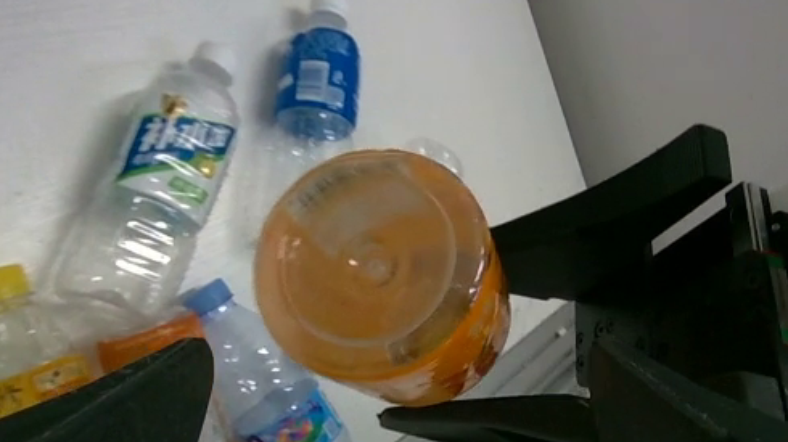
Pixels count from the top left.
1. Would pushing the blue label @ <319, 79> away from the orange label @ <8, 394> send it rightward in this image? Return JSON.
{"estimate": "yes"}
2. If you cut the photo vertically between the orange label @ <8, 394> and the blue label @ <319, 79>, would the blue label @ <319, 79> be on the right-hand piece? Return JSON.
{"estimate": "yes"}
